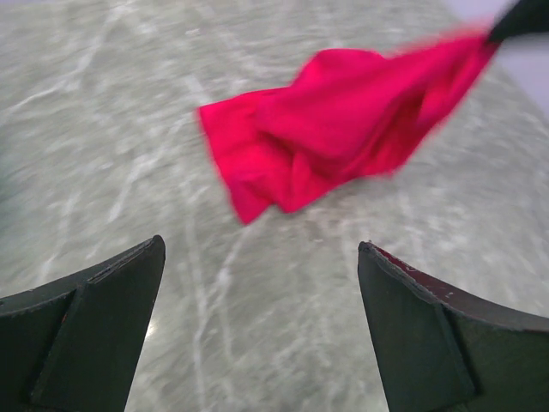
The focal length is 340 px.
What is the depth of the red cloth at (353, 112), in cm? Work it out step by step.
Physical size ≈ 29.1 cm
Edge pixels: (217, 166), (489, 59)
Apparent size = √((489 − 217)² + (166 − 59)²) = 292 px
Distance from the camera = focal length × physical size / apparent size = 340 × 29.1 / 292 = 33.9 cm
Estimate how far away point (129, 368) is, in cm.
11.5
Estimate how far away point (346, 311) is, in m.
0.375
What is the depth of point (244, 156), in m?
0.413
